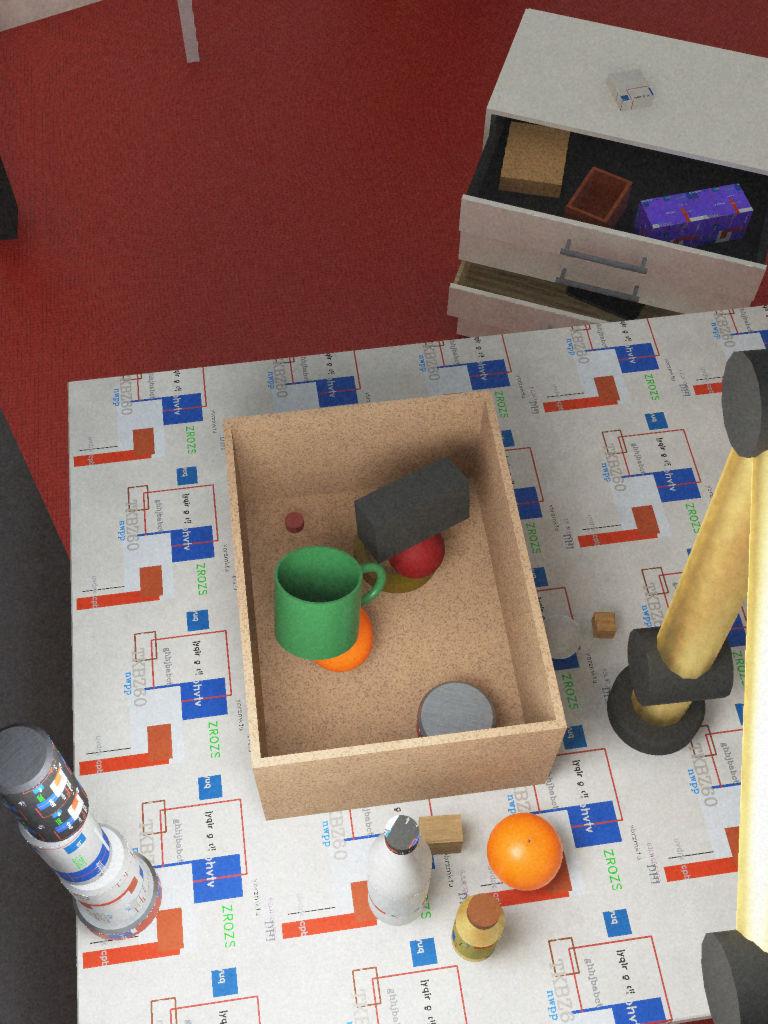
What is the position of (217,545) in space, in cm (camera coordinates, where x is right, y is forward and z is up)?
(-19.9, 144.1, -4.0)

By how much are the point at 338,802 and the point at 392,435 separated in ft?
1.362

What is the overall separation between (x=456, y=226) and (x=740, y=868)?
7.177 ft

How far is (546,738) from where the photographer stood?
1.169 metres

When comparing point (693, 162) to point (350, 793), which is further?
point (693, 162)

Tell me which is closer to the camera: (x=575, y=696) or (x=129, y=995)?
(x=129, y=995)

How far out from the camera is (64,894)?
5.358 feet

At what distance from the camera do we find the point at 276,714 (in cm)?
133.0

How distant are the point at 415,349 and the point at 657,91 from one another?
1.077 metres

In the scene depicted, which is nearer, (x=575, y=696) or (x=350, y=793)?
(x=350, y=793)

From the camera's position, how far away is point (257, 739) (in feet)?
3.742

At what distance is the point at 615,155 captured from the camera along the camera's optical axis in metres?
2.386

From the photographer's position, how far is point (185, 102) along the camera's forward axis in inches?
119.68

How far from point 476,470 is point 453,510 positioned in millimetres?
148

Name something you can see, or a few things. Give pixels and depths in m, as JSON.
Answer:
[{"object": "cap", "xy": [294, 522], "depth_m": 1.440}, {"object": "block", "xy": [412, 509], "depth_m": 1.286}]

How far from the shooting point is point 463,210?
2234mm

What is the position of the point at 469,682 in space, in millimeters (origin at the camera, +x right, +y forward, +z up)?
(96, 1351, -191)

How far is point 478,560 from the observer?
1.430 meters
